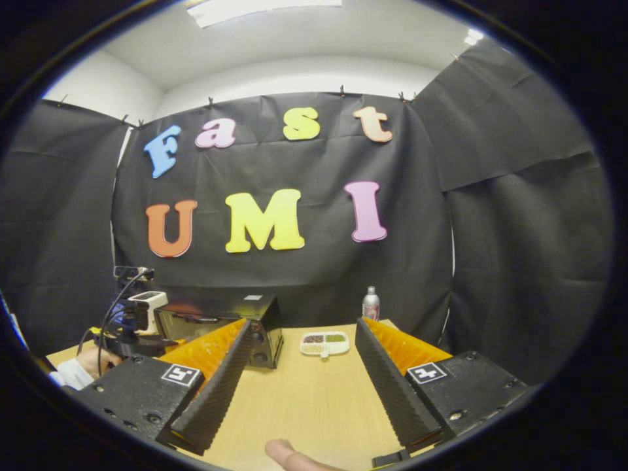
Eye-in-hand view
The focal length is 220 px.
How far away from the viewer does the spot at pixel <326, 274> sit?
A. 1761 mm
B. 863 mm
B. 863 mm
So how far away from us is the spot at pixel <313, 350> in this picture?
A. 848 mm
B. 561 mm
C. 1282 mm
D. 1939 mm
B. 561 mm
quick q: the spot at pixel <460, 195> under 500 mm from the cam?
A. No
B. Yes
A. No
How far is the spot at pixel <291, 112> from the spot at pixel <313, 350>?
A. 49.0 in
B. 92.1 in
A. 49.0 in
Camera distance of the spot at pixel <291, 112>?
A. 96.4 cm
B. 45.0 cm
A. 96.4 cm
